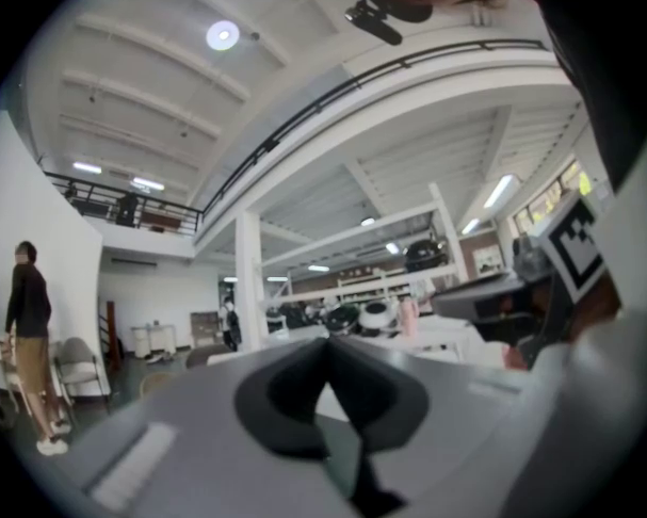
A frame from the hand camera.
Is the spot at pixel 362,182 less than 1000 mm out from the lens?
No
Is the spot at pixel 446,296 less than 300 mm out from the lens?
Yes
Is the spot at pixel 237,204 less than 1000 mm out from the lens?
No
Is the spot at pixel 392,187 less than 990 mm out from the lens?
No
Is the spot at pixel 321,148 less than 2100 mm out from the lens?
Yes
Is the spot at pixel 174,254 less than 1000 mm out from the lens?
No
